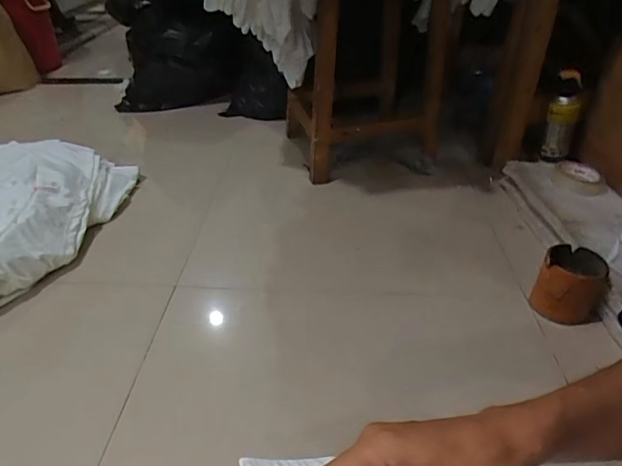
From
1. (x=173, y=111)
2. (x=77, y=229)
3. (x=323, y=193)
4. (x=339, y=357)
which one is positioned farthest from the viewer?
(x=173, y=111)

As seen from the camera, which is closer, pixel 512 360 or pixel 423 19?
pixel 512 360

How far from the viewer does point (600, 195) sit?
0.96 meters

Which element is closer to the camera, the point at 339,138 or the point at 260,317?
the point at 260,317

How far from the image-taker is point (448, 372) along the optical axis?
676 mm

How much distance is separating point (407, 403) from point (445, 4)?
2.948 ft

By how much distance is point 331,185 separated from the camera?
107.1 cm

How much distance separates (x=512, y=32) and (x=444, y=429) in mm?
1041

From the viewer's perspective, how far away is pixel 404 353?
0.68 metres

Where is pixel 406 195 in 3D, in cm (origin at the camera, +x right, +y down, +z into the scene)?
(22.1, -8.7, 106.8)

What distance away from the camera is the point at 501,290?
32.76 inches

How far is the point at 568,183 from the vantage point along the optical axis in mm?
1000

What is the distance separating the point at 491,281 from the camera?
854 mm

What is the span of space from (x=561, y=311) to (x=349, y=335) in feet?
1.09

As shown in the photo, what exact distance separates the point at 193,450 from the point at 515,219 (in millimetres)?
786

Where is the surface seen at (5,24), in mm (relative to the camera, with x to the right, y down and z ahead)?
(-1095, -748, 1570)

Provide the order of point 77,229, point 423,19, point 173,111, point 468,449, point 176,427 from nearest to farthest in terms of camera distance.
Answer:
1. point 468,449
2. point 176,427
3. point 77,229
4. point 423,19
5. point 173,111

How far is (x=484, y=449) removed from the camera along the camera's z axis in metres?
0.27

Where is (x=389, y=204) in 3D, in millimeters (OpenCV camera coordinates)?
(175, -64, 1033)

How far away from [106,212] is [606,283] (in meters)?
0.94

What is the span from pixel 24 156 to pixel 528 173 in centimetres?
116.9

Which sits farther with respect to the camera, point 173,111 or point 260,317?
point 173,111

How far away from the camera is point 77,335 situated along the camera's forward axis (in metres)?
0.74
